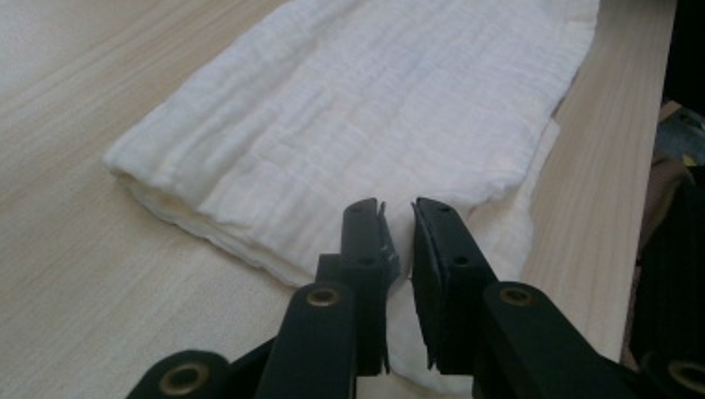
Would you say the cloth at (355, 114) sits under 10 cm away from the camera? No.
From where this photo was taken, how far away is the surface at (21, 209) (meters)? The depth is 0.123 m.
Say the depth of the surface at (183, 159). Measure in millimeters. Somewhere near 143 mm.
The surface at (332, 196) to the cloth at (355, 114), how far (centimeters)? 4.3 cm
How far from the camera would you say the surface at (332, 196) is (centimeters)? Approximately 14.9 cm.
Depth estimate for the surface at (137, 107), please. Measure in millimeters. Roughly 151 mm from the viewpoint.
